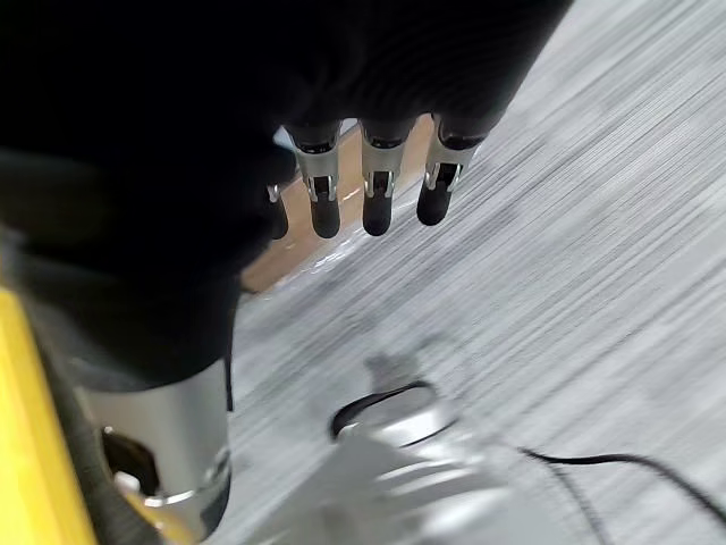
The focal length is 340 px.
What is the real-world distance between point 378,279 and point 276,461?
33.3 cm

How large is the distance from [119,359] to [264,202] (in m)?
0.038

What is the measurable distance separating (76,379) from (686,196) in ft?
2.465

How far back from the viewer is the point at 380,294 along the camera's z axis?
582 mm

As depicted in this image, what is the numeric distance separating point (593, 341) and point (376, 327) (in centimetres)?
32.3

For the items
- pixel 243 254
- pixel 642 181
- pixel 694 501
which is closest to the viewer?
pixel 243 254

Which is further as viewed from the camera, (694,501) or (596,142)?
(596,142)

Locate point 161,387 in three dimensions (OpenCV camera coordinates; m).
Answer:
(-0.039, 0.021, 0.070)

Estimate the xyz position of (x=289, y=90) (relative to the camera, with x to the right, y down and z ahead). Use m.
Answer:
(-0.010, -0.031, 0.054)

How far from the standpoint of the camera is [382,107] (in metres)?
0.073

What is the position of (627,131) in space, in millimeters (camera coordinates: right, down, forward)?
(465, -257, 570)

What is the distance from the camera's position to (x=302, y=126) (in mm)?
82

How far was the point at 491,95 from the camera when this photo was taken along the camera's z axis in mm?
75

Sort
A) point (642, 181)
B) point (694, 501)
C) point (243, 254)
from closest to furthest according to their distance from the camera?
point (243, 254) < point (694, 501) < point (642, 181)

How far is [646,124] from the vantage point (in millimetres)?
566

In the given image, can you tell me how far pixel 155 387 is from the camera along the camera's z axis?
69 millimetres

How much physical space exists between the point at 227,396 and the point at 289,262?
1.757 feet

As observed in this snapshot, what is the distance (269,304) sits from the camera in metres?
0.619

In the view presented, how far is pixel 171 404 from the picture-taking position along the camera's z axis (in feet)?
0.240

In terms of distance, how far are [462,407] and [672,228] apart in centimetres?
42.3

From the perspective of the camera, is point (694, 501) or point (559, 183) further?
point (559, 183)

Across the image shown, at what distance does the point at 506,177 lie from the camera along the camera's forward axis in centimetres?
59.4

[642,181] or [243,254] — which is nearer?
[243,254]
